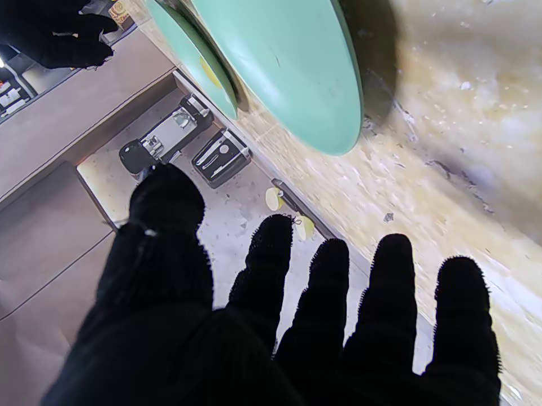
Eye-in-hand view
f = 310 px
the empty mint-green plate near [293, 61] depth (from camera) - 8.1 in
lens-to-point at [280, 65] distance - 8.9 in
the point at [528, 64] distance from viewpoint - 3.5 in
